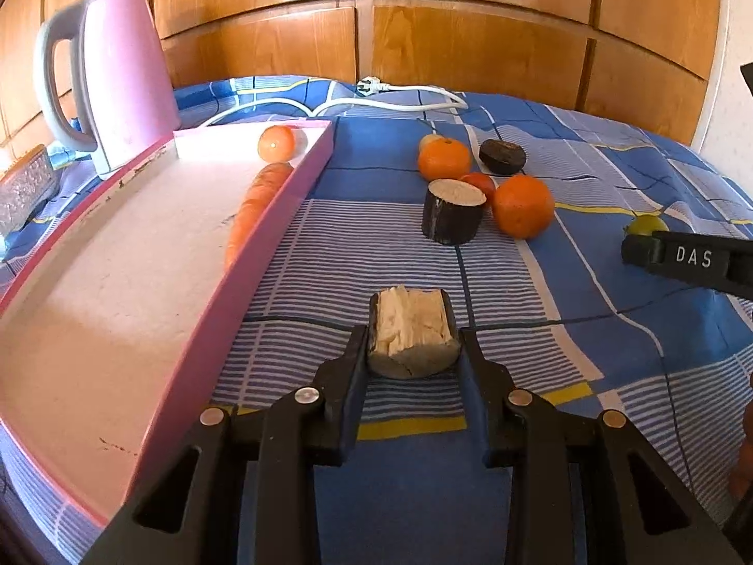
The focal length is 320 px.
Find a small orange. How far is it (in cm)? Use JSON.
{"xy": [522, 203], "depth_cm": 17.2}
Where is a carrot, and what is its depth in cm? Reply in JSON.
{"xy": [265, 184], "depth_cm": 16.5}
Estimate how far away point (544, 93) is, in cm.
46.9
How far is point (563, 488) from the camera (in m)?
0.045
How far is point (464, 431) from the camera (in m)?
0.098
